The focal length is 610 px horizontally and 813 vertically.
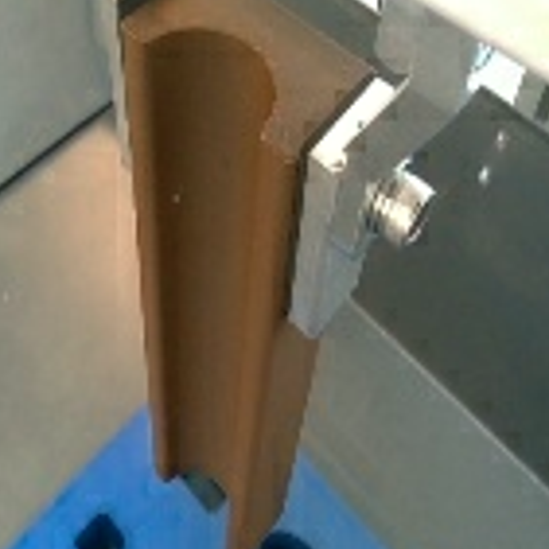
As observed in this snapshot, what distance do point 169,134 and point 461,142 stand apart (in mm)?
271

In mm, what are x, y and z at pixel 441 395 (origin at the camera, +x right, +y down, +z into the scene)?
(120, 67, 454)

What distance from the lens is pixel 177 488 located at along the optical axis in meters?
0.344

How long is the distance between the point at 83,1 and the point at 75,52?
0.037 meters

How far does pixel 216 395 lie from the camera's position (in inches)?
7.56

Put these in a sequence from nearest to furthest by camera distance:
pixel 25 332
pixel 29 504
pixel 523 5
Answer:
pixel 523 5
pixel 29 504
pixel 25 332

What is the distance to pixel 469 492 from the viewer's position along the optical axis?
0.418m

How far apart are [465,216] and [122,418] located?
24.8 centimetres

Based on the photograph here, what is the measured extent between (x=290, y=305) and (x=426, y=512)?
1.021 ft

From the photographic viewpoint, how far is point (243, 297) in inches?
6.38

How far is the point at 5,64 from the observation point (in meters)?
0.518

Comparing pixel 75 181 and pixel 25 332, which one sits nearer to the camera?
pixel 25 332

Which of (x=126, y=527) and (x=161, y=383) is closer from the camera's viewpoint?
(x=161, y=383)

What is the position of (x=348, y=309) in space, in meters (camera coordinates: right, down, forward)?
(0.057, 0.021, 0.485)

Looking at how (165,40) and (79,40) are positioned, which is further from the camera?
(79,40)

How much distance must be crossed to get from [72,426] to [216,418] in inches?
9.88

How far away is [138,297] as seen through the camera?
47.3 centimetres

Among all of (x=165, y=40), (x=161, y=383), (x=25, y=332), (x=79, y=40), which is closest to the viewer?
(x=165, y=40)

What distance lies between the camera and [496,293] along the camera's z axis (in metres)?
0.399

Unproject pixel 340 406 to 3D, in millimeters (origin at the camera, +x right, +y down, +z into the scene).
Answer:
(47, 72, 441)

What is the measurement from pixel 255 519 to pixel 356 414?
25.1cm

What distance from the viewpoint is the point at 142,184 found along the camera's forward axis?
0.483ft

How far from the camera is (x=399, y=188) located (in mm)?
115
